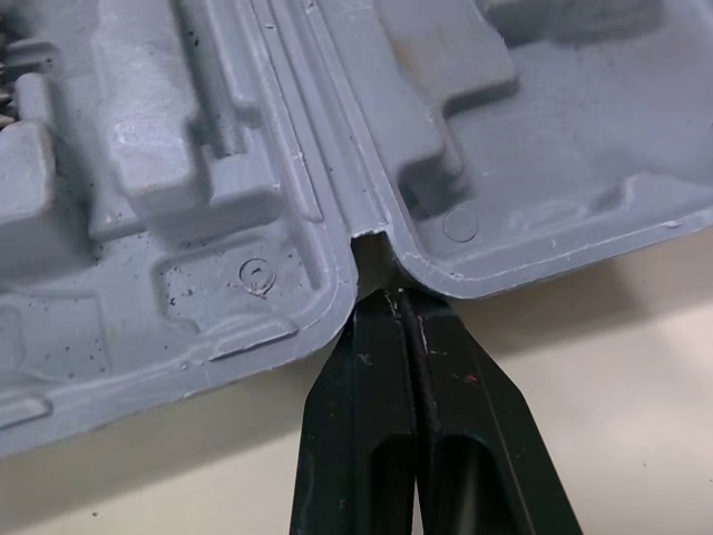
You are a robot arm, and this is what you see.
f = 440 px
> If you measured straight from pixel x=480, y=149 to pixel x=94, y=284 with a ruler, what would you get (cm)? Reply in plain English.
Straight-line distance, pixel x=480, y=149 to pixel x=94, y=284: 9.9 centimetres.
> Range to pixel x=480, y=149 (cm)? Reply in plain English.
The camera's distance to pixel x=480, y=149 comes out to 11.2 centimetres.
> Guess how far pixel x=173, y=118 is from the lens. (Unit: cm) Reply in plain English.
Pixel x=173, y=118 lies at roughly 9.6 centimetres from the camera.
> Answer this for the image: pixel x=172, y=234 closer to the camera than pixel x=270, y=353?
no
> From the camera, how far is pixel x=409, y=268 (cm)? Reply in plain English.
Pixel x=409, y=268 appears at a camera distance of 8.0 centimetres.
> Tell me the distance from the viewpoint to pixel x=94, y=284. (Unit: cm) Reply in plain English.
Along the camera's viewing axis, pixel x=94, y=284 is 10.0 centimetres out.
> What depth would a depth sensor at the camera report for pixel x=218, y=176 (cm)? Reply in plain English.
In this image, the depth of pixel x=218, y=176 is roughly 9.7 centimetres.
